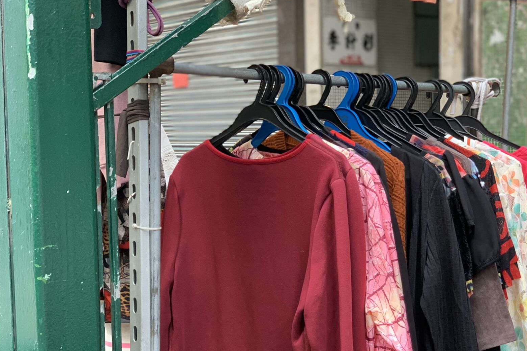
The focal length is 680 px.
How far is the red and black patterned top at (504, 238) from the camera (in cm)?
172.1
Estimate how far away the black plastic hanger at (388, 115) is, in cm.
185.3
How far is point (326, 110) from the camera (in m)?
1.736
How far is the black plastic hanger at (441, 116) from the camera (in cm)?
203.7
